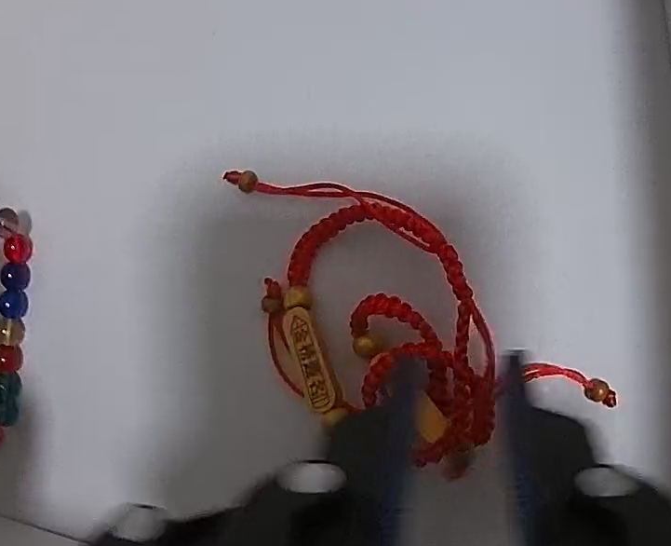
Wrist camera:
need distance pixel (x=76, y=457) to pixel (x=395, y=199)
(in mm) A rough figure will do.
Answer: Approximately 136 millimeters.
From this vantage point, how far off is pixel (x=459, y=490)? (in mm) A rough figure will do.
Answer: Approximately 153 millimeters.
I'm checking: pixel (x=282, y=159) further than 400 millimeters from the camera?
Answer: No.
